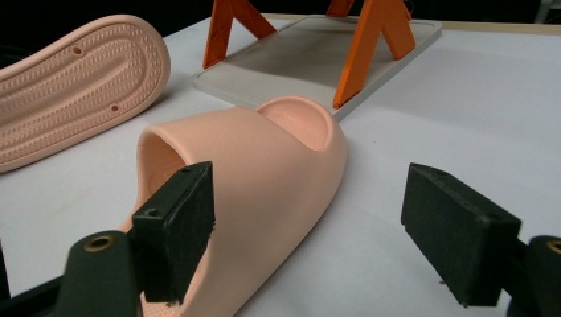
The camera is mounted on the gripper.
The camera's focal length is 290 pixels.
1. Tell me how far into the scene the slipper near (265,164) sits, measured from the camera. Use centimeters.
About 15.8cm
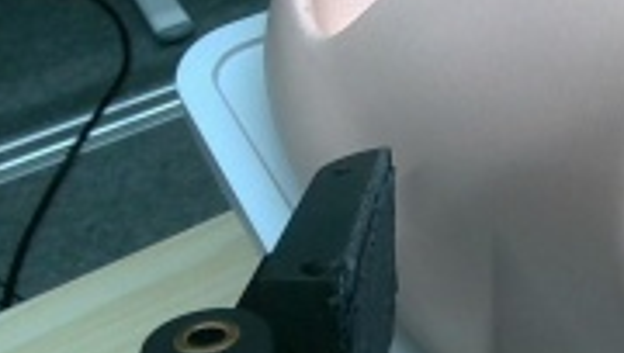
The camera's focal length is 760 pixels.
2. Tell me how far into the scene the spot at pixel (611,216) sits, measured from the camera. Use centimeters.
About 9.4cm
